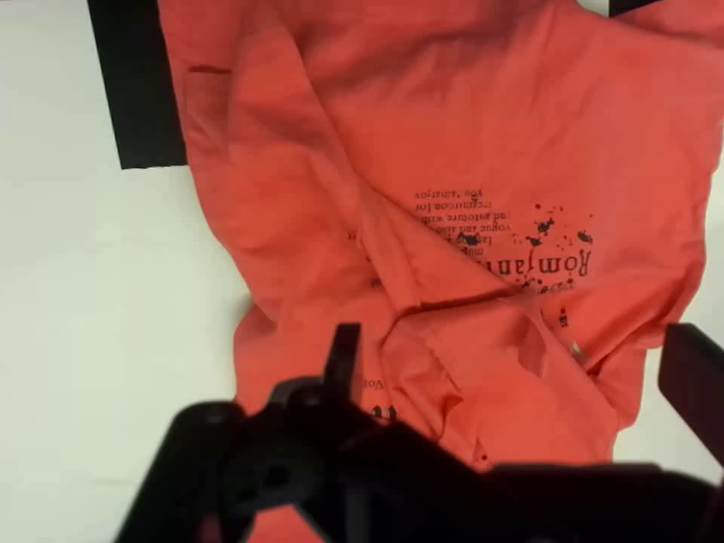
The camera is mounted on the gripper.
- depth at the spot at pixel <176, 381>: 434 mm
- the spot at pixel <45, 81> distance from the spot at pixel <176, 381>: 223 mm
- depth of the spot at pixel <76, 38>: 353 mm
- depth reading for the spot at pixel <315, 237>: 383 mm
- the spot at pixel <111, 182> minus the spot at pixel <293, 488> depth: 265 mm
